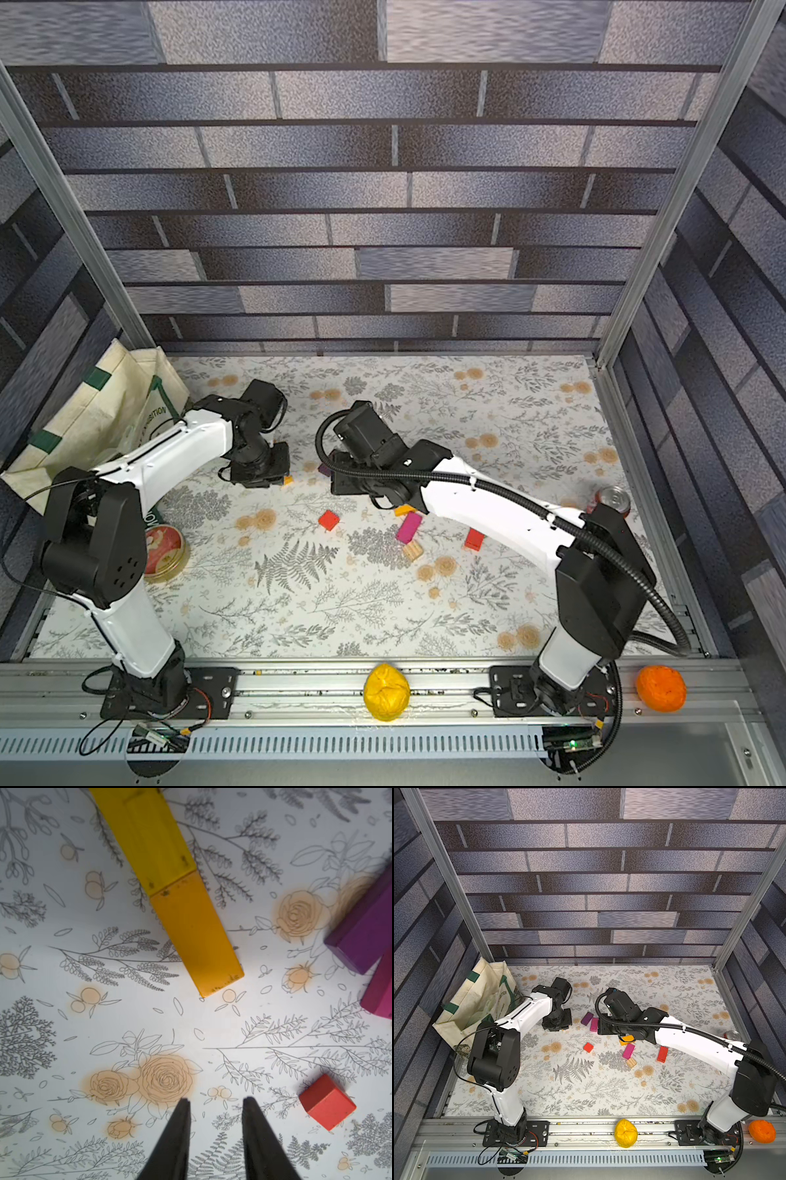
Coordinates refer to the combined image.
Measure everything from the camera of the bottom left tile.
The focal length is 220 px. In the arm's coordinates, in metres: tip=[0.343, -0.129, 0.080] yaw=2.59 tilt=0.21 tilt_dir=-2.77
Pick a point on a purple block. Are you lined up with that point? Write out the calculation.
Purple block: pixel (382, 914)
Where the gripper would land: (202, 1031)
Offset right in the image ≈ 0.105 m
Offset up in the image ≈ 0.074 m
Image right, in the arm's axes = (cos(yaw), sin(yaw)) = (cos(2.59), sin(2.59)) = (-0.852, 0.524)
Image up, in the arm's axes = (-sin(yaw), cos(yaw)) = (-0.524, -0.852)
Move = offset right * image right + offset up * image up = 0.105 * (-0.852, 0.524) + 0.074 * (-0.524, -0.852) = (-0.128, -0.008) m
New position = tip + move = (0.343, -0.129) + (-0.128, -0.008) = (0.215, -0.137) m
Distance to move = sqrt((-0.128)^2 + (-0.008)^2) = 0.128 m
Lined up (within 0.02 m)? 0.128 >= 0.02, so no
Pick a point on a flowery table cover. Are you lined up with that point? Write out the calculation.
Flowery table cover: pixel (236, 1018)
Where the gripper would land: (202, 1031)
Offset right in the image ≈ 0.024 m
Offset up in the image ≈ 0.008 m
Image right, in the arm's axes = (cos(yaw), sin(yaw)) = (cos(2.59), sin(2.59)) = (-0.852, 0.524)
Image up, in the arm's axes = (-sin(yaw), cos(yaw)) = (-0.524, -0.852)
Move = offset right * image right + offset up * image up = 0.024 * (-0.852, 0.524) + 0.008 * (-0.524, -0.852) = (-0.025, 0.006) m
New position = tip + move = (0.343, -0.129) + (-0.025, 0.006) = (0.318, -0.123) m
Distance to move = sqrt((-0.025)^2 + 0.006^2) = 0.026 m
Lined up (within 0.02 m)? 0.026 >= 0.02, so no
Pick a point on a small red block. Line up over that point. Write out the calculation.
Small red block: pixel (327, 1102)
Where the gripper would land: (202, 1031)
Offset right in the image ≈ 0.093 m
Offset up in the image ≈ -0.054 m
Image right, in the arm's axes = (cos(yaw), sin(yaw)) = (cos(2.59), sin(2.59)) = (-0.852, 0.524)
Image up, in the arm's axes = (-sin(yaw), cos(yaw)) = (-0.524, -0.852)
Move = offset right * image right + offset up * image up = 0.093 * (-0.852, 0.524) + (-0.054) * (-0.524, -0.852) = (-0.051, 0.095) m
New position = tip + move = (0.343, -0.129) + (-0.051, 0.095) = (0.292, -0.034) m
Distance to move = sqrt((-0.051)^2 + 0.095^2) = 0.108 m
Lined up before the move (within 0.02 m)? 0.108 >= 0.02, so no
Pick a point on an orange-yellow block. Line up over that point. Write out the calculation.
Orange-yellow block: pixel (195, 933)
Where the gripper would land: (202, 1031)
Offset right in the image ≈ -0.003 m
Offset up in the image ≈ 0.065 m
Image right, in the arm's axes = (cos(yaw), sin(yaw)) = (cos(2.59), sin(2.59)) = (-0.852, 0.524)
Image up, in the arm's axes = (-sin(yaw), cos(yaw)) = (-0.524, -0.852)
Move = offset right * image right + offset up * image up = -0.003 * (-0.852, 0.524) + 0.065 * (-0.524, -0.852) = (-0.032, -0.057) m
New position = tip + move = (0.343, -0.129) + (-0.032, -0.057) = (0.311, -0.186) m
Distance to move = sqrt((-0.032)^2 + (-0.057)^2) = 0.065 m
Lined up before the move (within 0.02 m)? 0.065 >= 0.02, so no
